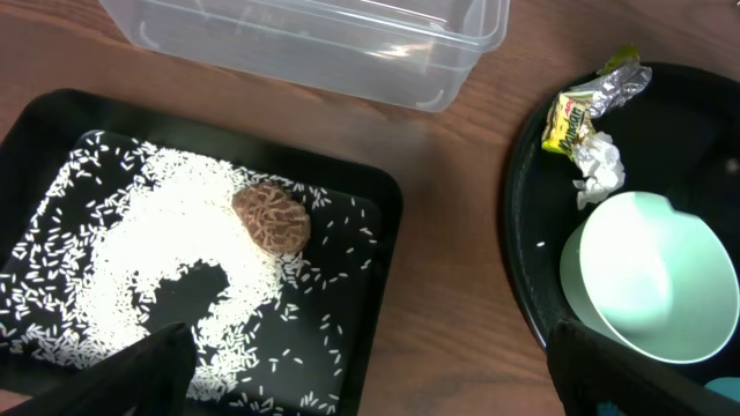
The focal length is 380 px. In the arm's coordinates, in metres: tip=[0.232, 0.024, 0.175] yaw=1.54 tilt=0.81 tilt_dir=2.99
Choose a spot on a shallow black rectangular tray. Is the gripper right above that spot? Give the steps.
Shallow black rectangular tray: at (67, 113)
Going straight down, the gripper lands at: (337, 343)
Gap right in the image ≈ -0.209 m
Gap up in the image ≈ 0.159 m
Image right, in the arm's axes = (cos(yaw), sin(yaw)) = (cos(1.54), sin(1.54)) = (0.031, 1.000)
Image up, in the arm's axes = (-sin(yaw), cos(yaw)) = (-1.000, 0.031)
Move = gap right × image right + gap up × image up = -0.209 × (0.031, 1.000) + 0.159 × (-1.000, 0.031) = (-0.165, -0.204) m
Target = tip + move = (0.232, 0.024) + (-0.165, -0.204) = (0.067, -0.180) m
Distance to move = √((-0.165)² + (-0.204)²) = 0.262 m
Lined up (within 0.02 m)? 0.262 ≥ 0.02, so no
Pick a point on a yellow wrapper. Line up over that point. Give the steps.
Yellow wrapper: at (569, 127)
Going straight down, the gripper lands at: (337, 343)
Gap right in the image ≈ 0.190 m
Gap up in the image ≈ 0.175 m
Image right, in the arm's axes = (cos(yaw), sin(yaw)) = (cos(1.54), sin(1.54)) = (0.031, 1.000)
Image up, in the arm's axes = (-sin(yaw), cos(yaw)) = (-1.000, 0.031)
Move = gap right × image right + gap up × image up = 0.190 × (0.031, 1.000) + 0.175 × (-1.000, 0.031) = (-0.169, 0.195) m
Target = tip + move = (0.232, 0.024) + (-0.169, 0.195) = (0.063, 0.219) m
Distance to move = √((-0.169)² + 0.195²) = 0.258 m
Lined up to begin with (within 0.02 m)? 0.258 ≥ 0.02, so no
